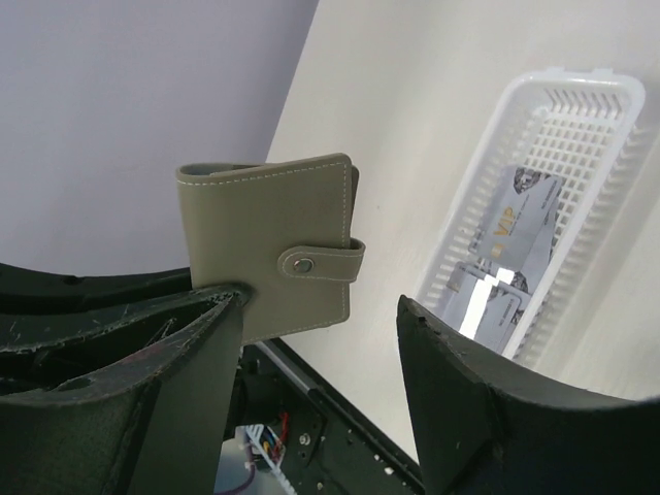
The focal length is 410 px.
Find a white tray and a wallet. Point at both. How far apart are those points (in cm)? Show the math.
White tray: pixel (560, 123), depth ~ 34.0 cm
Wallet: pixel (266, 227), depth ~ 17.6 cm
Offset across the image ~ 24.4 cm
Depth offset = 34.0 - 17.6 = 16.4 cm
Straight-line distance = sqrt(offset across the image**2 + depth offset**2) = sqrt(24.4**2 + 16.4**2) = 29.4 cm
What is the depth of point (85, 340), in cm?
17.1
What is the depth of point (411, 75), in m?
0.48
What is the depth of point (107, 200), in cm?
64.3
